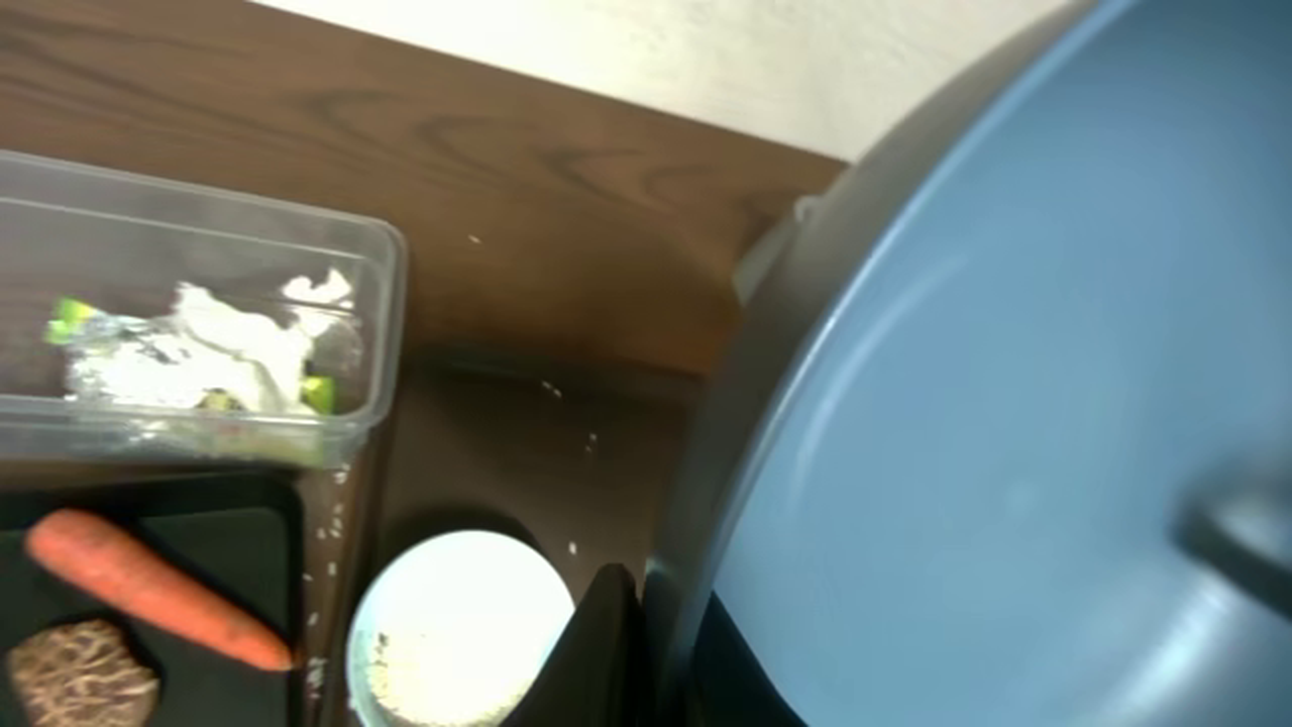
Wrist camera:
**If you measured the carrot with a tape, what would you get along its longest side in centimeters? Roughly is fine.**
It's 14 centimeters long.

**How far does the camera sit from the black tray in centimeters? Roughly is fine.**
I'd say 36 centimeters.

